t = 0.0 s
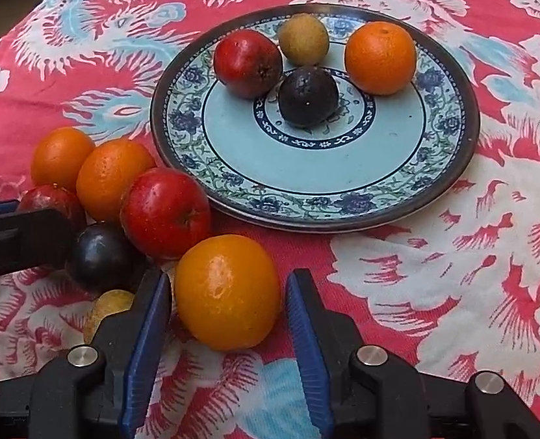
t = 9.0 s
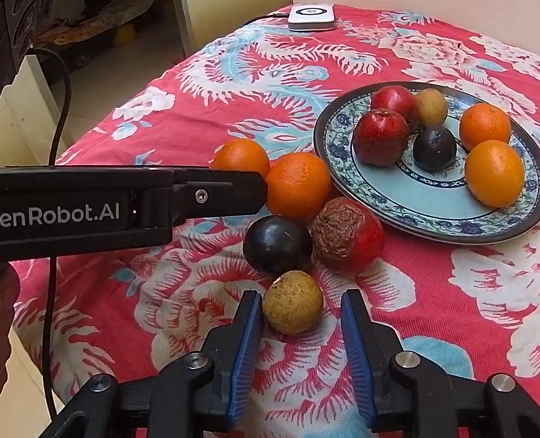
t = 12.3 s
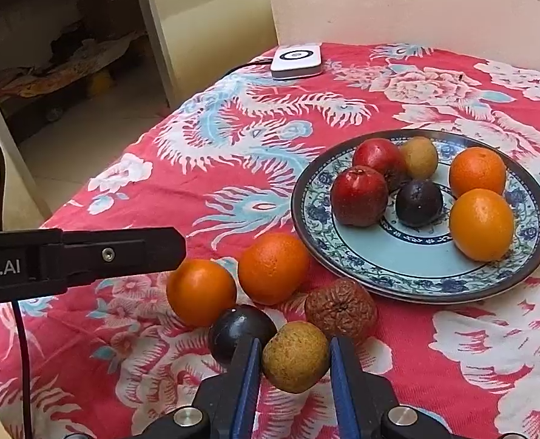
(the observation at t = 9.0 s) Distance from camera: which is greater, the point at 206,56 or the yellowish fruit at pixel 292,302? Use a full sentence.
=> Between the point at 206,56 and the yellowish fruit at pixel 292,302, the more distant from the lens is the point at 206,56.
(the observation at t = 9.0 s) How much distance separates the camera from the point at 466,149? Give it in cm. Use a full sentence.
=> Looking through the camera, the point at 466,149 is about 17.4 centimetres away.
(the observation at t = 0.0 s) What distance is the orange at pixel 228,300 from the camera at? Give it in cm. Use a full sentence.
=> From the lens, the orange at pixel 228,300 is about 10.9 centimetres away.
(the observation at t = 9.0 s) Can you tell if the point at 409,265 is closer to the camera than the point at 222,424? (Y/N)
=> N.
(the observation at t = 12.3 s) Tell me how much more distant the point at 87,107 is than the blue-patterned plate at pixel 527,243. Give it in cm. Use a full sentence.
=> From the viewpoint, the point at 87,107 is farther than the blue-patterned plate at pixel 527,243 by approximately 233.1 centimetres.
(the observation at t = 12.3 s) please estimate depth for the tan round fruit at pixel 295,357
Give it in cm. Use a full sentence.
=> Measured from the camera, the tan round fruit at pixel 295,357 is 11.0 centimetres away.
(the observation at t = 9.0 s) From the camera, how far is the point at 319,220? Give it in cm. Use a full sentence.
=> Along the camera's viewing axis, the point at 319,220 is 12.9 centimetres out.
